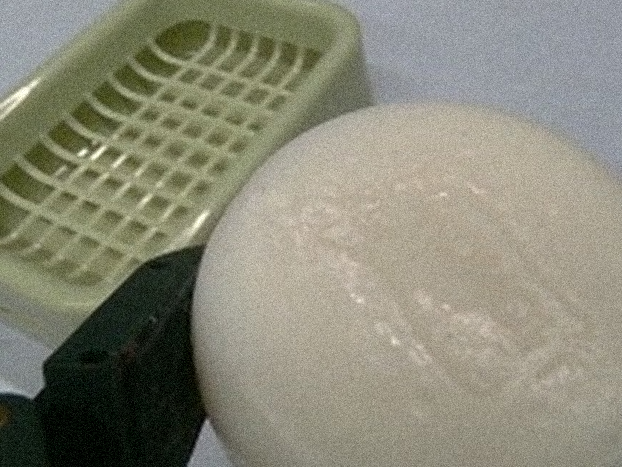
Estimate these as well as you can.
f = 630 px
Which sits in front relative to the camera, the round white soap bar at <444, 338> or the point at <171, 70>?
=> round white soap bar at <444, 338>
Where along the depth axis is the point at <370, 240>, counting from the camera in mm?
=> 74
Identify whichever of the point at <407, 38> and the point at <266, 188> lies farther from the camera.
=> point at <407, 38>
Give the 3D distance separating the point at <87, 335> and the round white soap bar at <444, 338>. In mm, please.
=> 41
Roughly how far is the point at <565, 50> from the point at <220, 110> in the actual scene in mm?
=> 120
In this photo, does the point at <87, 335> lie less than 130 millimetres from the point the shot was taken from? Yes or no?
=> Yes
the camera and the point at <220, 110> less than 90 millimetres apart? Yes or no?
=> No
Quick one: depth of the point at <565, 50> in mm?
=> 212
